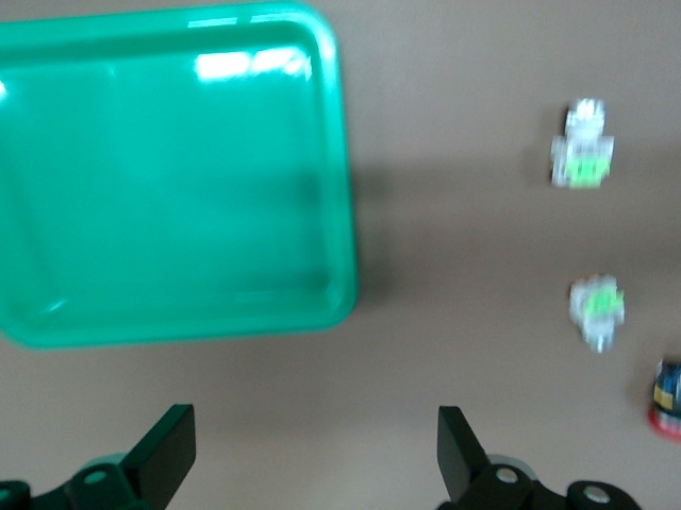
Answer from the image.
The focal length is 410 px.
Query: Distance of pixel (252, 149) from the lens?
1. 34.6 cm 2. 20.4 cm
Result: 1
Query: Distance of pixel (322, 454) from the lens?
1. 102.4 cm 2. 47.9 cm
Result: 2
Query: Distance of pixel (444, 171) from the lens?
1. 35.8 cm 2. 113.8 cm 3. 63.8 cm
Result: 1
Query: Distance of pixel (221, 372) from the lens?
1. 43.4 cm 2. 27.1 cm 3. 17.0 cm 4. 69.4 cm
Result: 1
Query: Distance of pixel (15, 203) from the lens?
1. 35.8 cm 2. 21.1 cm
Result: 1
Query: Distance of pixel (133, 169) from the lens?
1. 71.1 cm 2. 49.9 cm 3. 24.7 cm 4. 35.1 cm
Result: 4
